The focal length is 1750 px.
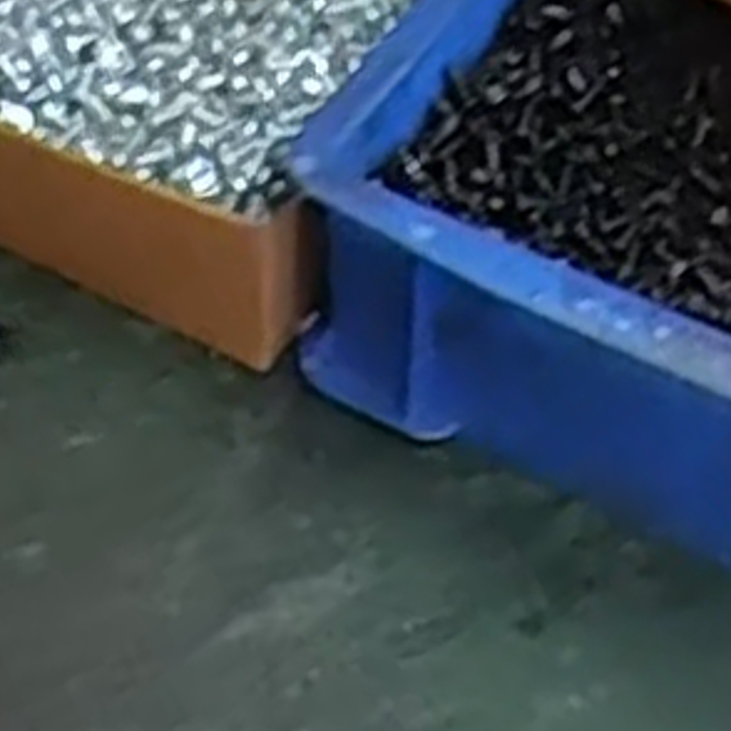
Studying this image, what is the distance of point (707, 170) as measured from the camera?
483mm

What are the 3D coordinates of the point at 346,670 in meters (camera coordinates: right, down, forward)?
(-0.005, 0.072, 0.425)

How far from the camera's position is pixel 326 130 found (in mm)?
424

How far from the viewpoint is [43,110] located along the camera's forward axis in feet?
1.53

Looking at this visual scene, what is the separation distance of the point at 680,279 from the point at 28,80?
0.18 meters

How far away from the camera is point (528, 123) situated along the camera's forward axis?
0.47 meters

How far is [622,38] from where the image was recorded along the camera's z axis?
0.49 metres

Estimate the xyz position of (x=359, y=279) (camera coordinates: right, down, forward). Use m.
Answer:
(-0.002, -0.022, 0.446)

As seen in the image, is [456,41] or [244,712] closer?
[244,712]

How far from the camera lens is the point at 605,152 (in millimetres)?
477

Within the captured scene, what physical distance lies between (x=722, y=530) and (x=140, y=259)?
0.16m

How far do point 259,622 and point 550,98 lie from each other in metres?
0.16

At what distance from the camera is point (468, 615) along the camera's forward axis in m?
0.44

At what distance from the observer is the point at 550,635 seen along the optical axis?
434mm

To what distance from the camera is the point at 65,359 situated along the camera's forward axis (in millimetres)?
482

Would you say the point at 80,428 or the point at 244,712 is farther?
the point at 80,428

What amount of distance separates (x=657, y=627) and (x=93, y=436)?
0.496 feet

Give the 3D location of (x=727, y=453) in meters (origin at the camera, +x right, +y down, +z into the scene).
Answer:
(0.083, 0.020, 0.420)

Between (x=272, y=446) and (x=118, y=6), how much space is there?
0.14 metres

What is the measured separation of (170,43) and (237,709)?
0.608ft

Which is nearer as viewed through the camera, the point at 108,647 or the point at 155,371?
the point at 108,647
